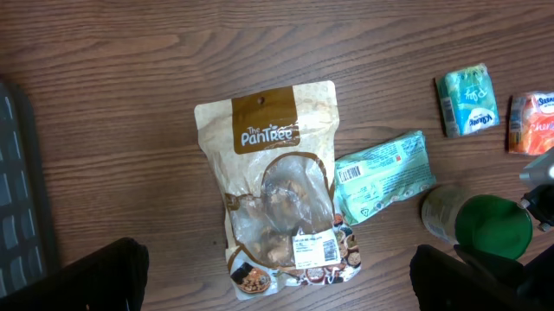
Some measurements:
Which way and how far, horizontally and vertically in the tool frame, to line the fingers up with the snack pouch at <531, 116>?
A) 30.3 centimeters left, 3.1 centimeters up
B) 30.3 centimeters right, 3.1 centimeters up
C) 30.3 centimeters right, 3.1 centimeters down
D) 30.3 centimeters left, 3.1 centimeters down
C
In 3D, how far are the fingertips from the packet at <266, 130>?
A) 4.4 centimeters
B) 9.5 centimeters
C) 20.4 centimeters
C
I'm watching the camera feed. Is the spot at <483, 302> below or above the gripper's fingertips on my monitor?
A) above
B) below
B
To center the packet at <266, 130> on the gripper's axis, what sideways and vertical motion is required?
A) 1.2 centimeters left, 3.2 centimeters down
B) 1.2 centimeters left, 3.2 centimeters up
A
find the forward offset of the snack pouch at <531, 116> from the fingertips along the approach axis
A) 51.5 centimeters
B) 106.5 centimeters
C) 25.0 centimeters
C
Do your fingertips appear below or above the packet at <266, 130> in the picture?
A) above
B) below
B
